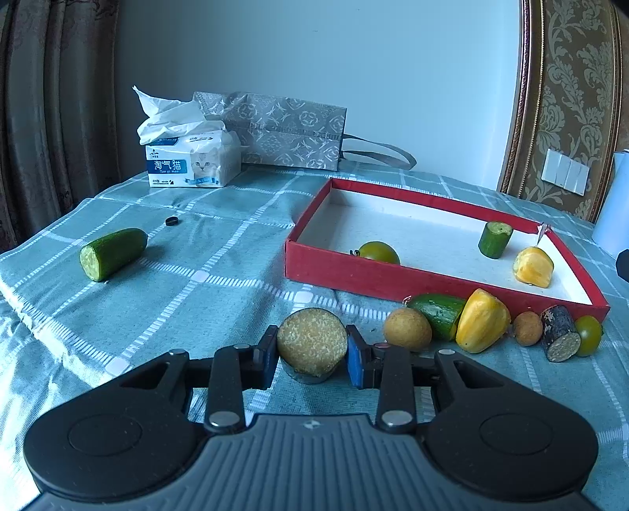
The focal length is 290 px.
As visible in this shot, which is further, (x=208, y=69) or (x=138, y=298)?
(x=208, y=69)

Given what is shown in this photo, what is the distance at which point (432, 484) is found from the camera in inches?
1.52

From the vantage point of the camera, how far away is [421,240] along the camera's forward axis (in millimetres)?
305

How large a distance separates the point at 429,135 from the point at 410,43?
258mm

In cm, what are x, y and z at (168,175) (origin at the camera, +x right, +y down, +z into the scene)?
(-21.4, -13.0, 39.1)

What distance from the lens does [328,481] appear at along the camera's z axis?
42 millimetres

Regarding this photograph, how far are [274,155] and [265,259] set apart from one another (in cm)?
29.0

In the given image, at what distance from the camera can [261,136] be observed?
0.478 metres

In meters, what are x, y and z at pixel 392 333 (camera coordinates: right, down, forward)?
(0.049, 0.044, 0.170)

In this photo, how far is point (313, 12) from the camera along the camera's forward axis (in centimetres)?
56.6

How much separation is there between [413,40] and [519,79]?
0.286 m

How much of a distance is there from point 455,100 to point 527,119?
0.199 m

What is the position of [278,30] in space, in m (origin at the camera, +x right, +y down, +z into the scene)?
(-0.090, -0.626, 0.607)

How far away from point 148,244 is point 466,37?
0.828 meters

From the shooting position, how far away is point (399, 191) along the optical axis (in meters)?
0.355

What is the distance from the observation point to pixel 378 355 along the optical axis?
0.331ft

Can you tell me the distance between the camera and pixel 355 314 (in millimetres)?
204

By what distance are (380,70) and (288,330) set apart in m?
0.739

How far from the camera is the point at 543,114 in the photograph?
19.59 inches

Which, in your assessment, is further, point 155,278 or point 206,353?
point 155,278

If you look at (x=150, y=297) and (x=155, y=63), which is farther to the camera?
(x=155, y=63)

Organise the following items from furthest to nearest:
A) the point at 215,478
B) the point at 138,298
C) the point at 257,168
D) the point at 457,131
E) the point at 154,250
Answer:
the point at 457,131 > the point at 257,168 > the point at 154,250 > the point at 138,298 > the point at 215,478

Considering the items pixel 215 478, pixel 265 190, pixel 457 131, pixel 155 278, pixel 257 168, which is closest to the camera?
pixel 215 478
